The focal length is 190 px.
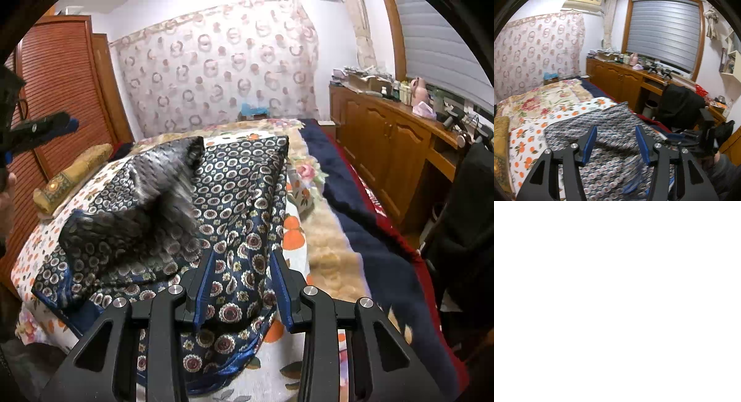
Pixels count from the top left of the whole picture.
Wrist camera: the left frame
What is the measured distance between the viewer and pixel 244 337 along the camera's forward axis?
4.42 inches

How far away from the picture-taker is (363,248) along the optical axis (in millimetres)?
415

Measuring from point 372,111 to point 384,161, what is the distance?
383 mm

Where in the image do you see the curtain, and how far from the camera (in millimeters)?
[216, 71], 1680 millimeters

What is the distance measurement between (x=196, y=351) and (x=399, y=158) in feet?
4.29

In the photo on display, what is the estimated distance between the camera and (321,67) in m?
1.54

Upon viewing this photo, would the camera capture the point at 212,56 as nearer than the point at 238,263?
No

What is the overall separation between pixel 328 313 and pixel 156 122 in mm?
2510

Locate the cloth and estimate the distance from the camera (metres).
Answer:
[247, 197], 0.212 metres

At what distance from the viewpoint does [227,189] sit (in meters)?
0.24

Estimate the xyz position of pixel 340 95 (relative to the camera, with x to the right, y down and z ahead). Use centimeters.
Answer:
(99.8, -110.5, 149.6)

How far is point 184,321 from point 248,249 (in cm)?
9.4

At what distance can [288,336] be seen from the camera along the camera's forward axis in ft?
0.37

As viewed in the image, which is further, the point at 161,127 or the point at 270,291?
the point at 161,127

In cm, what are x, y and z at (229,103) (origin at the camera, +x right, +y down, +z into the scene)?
(-14.1, -113.8, 191.8)

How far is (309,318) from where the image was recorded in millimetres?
63

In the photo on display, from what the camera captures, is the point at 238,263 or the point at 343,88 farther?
the point at 343,88

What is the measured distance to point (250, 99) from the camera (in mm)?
1875

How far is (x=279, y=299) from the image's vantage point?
3.21 inches
